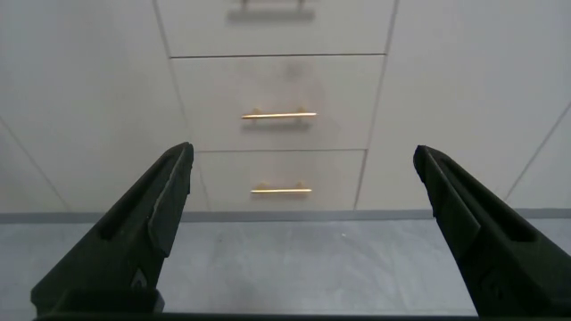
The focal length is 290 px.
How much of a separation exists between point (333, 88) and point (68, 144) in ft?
2.056

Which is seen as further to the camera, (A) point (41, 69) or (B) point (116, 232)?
(A) point (41, 69)

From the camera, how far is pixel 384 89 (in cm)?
58.7

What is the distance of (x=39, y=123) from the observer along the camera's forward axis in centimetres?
64.6

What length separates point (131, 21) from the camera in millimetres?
492

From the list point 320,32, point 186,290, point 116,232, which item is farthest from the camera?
point 186,290

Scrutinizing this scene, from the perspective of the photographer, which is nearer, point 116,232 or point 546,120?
point 116,232

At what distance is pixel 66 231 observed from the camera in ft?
2.793

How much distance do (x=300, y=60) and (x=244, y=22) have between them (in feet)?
0.390

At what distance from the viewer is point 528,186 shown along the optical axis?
786 millimetres

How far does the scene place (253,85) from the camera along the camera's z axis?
578 mm

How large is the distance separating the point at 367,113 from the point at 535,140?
0.417 metres

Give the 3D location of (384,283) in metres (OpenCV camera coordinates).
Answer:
(0.252, 0.306, 0.721)

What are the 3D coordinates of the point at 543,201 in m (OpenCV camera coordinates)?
(0.747, 0.117, 0.827)

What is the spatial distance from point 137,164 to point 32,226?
0.452 metres

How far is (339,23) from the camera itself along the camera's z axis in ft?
1.647

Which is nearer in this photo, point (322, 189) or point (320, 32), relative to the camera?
point (320, 32)

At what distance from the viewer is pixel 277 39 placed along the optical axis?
1.704 ft

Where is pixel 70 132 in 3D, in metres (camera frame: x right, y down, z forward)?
(-0.488, -0.064, 0.661)

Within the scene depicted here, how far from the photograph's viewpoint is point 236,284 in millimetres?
729

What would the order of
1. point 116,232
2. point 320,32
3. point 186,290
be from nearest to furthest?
point 116,232
point 320,32
point 186,290

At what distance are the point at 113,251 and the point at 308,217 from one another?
0.810 meters

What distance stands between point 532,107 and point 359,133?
363 millimetres
